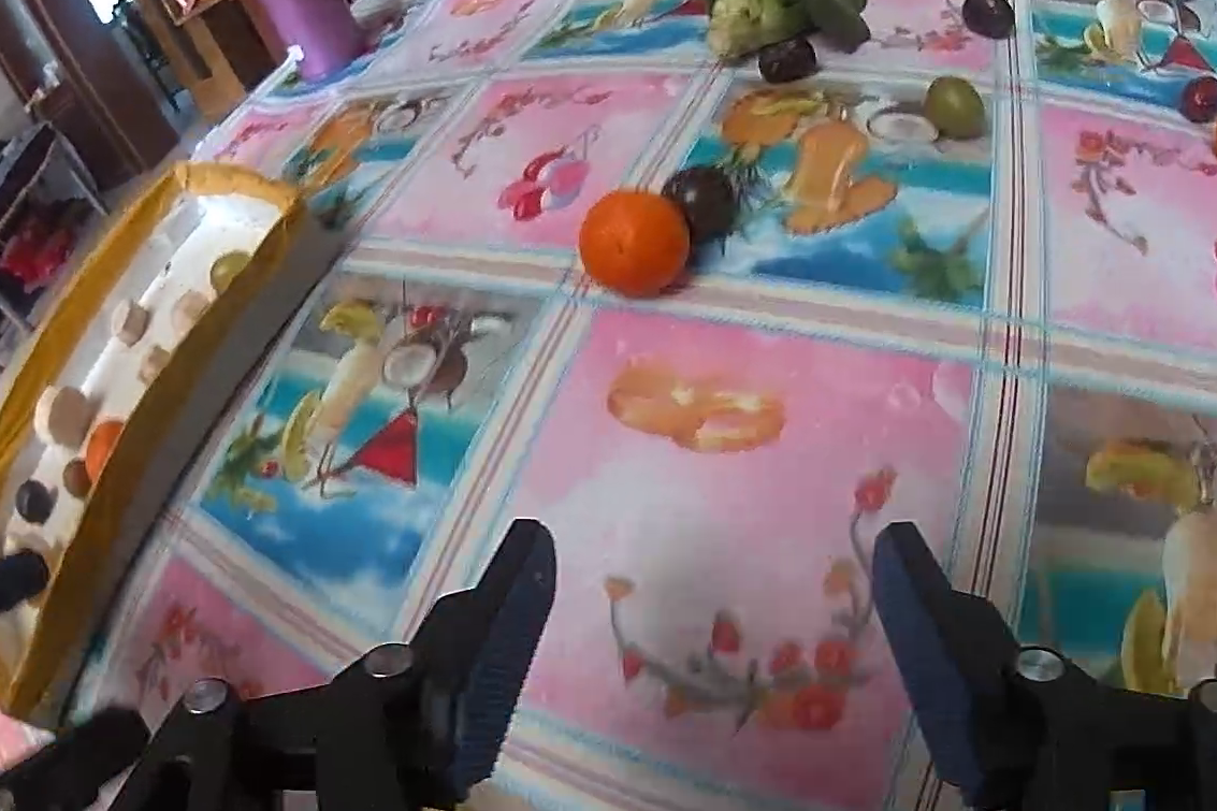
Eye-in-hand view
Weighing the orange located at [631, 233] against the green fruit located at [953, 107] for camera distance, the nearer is the orange.
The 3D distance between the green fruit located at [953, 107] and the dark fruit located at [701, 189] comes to 4.3 inches.
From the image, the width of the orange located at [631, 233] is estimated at 1.4 inches.
